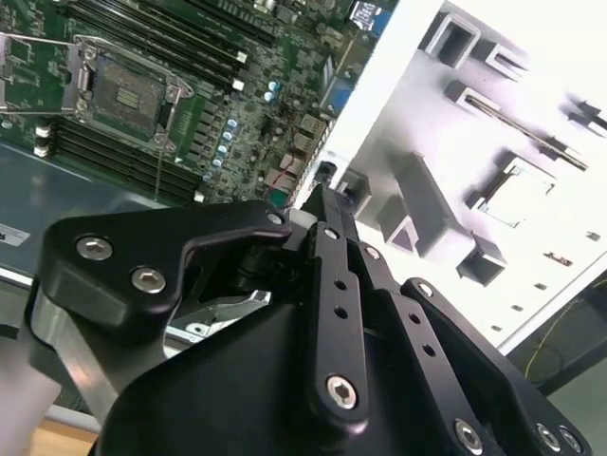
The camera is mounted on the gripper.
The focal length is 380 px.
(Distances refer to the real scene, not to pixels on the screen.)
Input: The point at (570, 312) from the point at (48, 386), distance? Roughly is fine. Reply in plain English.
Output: Straight-line distance, the point at (570, 312) to the point at (48, 386): 1797 millimeters.
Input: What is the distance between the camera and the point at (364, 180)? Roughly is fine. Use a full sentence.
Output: The distance from the camera to the point at (364, 180) is 365 millimeters.
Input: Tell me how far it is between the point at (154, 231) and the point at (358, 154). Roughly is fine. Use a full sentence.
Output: The point at (358, 154) lies at a distance from the point at (154, 231) of about 301 millimeters.
